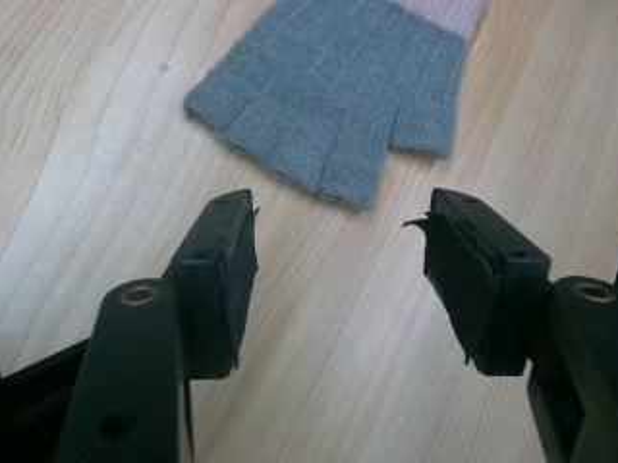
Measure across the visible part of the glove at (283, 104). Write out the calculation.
True span ≈ 12.9 cm
Edge pixels: (186, 104), (454, 104)
Apparent span = 454 - 186 = 268 px
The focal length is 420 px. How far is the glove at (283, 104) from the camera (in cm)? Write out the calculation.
Depth = focal length · true span / apparent span = 420 · 12.9 / 268 = 20.2 cm
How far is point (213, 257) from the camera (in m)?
0.079
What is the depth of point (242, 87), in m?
0.190
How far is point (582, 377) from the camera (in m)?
0.060
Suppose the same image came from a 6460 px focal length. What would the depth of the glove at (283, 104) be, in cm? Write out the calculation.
Depth = focal length · true span / apparent span = 6460 · 12.9 / 268 = 310.9 cm
